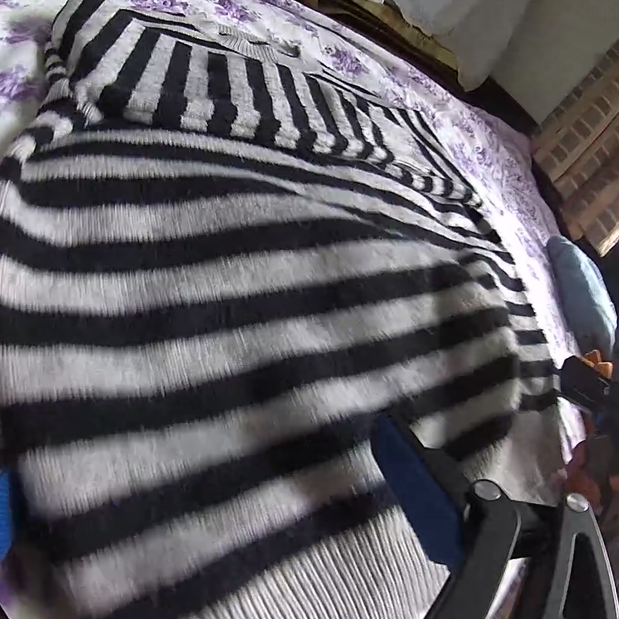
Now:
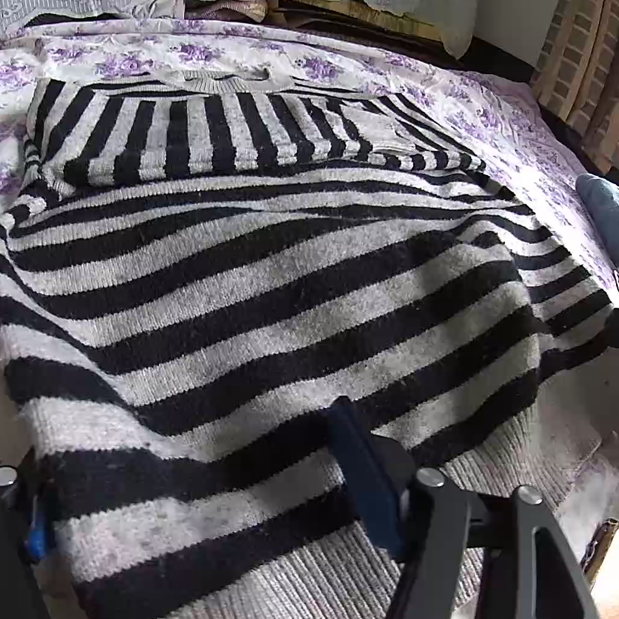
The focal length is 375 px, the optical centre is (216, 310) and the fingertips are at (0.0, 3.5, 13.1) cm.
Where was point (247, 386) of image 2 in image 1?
[287, 377]
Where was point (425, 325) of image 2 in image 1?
[431, 347]
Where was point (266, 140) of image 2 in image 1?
[303, 123]
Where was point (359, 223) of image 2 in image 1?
[395, 237]
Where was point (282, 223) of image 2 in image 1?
[332, 218]
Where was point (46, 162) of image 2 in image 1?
[79, 80]
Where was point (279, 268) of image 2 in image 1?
[323, 263]
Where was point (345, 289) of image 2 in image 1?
[377, 299]
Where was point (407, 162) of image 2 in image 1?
[418, 182]
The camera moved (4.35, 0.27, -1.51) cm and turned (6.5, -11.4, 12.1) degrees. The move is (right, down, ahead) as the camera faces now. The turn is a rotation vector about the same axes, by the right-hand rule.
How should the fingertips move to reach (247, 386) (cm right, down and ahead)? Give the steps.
Same point in image 1: (287, 377)
Lens distortion: small
Without the rotation = (287, 377) rotated by (-6.5, 11.4, -12.1) degrees = (390, 401)
Disparity in x = 390 - 247 = 143 px
Pixels from centre = 390 - 216 = 174 px
Depth = (focal length * move right - pixels from centre * move ahead) / disparity = (375 * 4.35 - 174 * (-1.51)) / 143 = (1631.25 - (-262.74)) / 143 = 1893.99 / 143 = 13.2 cm
Right of the camera = (x - centre x) * depth / focal length = (247 - 216) * 13.2 / 375 = 1.1 cm
Down from the camera = (y - centre y) * depth / focal length = (386 - 310) * 13.2 / 375 = 2.7 cm
From the fingertips = (right, down, depth) - fingertips = (1.1, 2.7, 13.2) - (0.0, 3.5, 13.1) = (1.1, -0.8, 0.1) cm
Would the fingertips close on that exact spot? yes
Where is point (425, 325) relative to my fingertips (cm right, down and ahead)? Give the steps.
Same point in image 1: (431, 347)
Lens distortion: too large to triangulate
Estimated depth: about 14.6 cm
Right of the camera: about 9.2 cm
Down from the camera: about 0.7 cm
From the fingertips = (right, down, depth) - fingertips = (9.2, 0.7, 14.6) - (0.0, 3.5, 13.1) = (9.2, -2.8, 1.5) cm
Would the fingertips close on that exact spot? no
